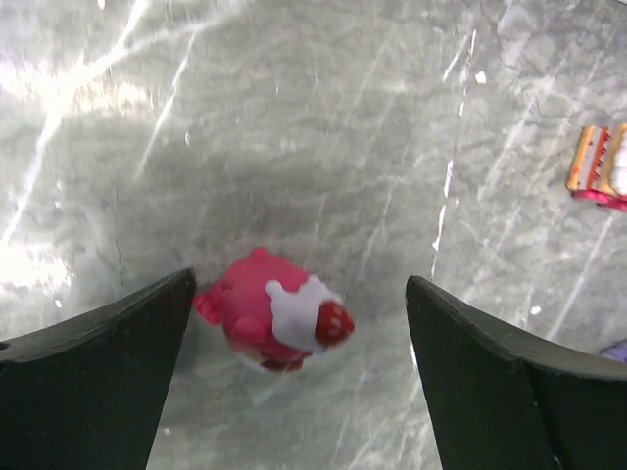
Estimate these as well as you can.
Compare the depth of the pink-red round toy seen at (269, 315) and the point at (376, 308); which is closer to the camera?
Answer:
pink-red round toy seen at (269, 315)
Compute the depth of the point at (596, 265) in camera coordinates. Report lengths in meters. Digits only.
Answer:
0.247
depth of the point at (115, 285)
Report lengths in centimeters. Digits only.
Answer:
14.4
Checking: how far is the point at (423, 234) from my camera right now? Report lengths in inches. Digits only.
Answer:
7.6
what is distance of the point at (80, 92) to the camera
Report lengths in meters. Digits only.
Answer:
0.129
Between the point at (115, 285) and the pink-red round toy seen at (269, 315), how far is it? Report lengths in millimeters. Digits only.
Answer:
71
